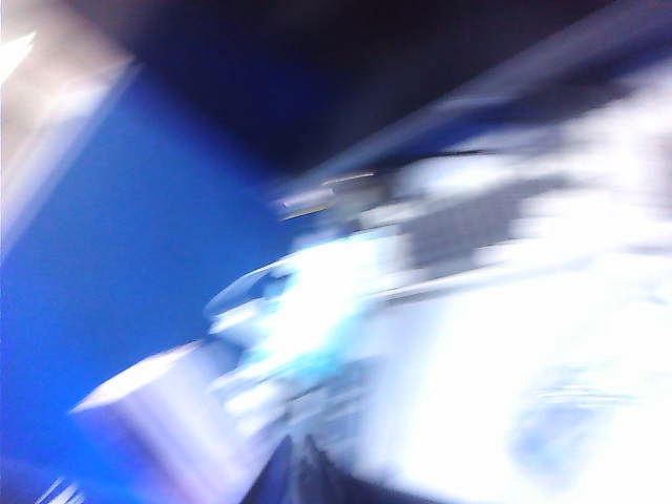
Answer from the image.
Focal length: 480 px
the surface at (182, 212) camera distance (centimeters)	77
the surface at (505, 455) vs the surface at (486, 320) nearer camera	surface at (505, 455)
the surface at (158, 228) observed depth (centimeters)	75
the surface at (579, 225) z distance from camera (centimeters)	44
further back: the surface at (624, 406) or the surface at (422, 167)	surface at (422, 167)
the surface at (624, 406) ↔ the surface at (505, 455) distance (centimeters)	11
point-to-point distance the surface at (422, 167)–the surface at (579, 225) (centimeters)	34
